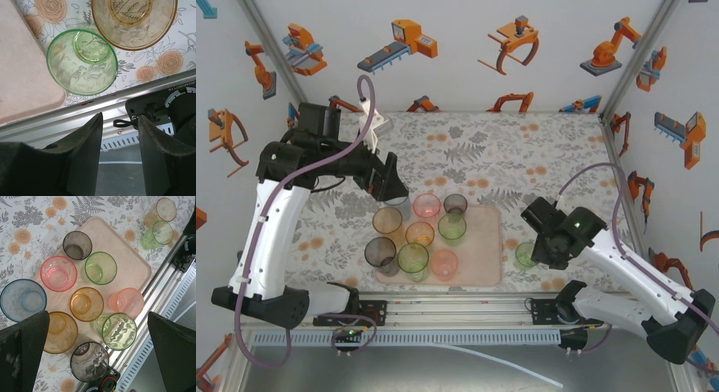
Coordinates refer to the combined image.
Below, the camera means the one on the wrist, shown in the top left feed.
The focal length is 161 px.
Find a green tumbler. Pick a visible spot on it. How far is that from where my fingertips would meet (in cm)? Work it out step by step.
Where the fingertips would meet: at (120, 118), depth ≈ 14.9 cm
Green tumbler: at (81, 61), depth ≈ 23.5 cm
Forward = object depth − fingertip depth = 23.5 − 14.9 = 8.6 cm
Right of the fingertips ≈ -5.8 cm
Down from the fingertips ≈ -7.2 cm
Total distance = √(forward² + right² + down²) = √(8.6² + (-5.8)² + (-7.2)²) = 12.6 cm
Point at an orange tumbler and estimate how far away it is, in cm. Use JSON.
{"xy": [133, 20], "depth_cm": 21.1}
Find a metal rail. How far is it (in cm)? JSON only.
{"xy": [40, 118], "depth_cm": 31.0}
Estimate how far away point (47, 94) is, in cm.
27.4
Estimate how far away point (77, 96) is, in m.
0.28
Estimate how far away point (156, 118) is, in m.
0.30
